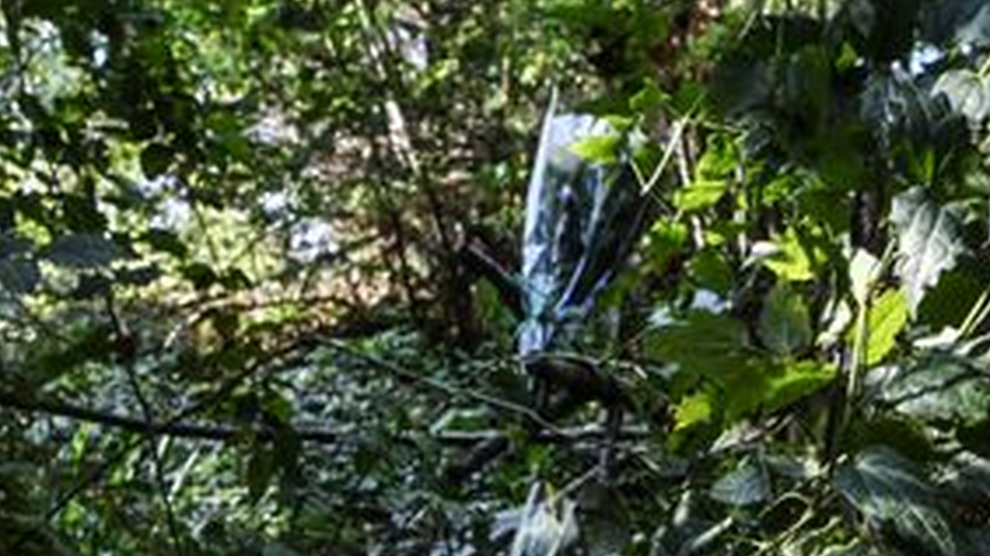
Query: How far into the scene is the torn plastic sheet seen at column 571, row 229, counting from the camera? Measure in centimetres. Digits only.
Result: 178.6
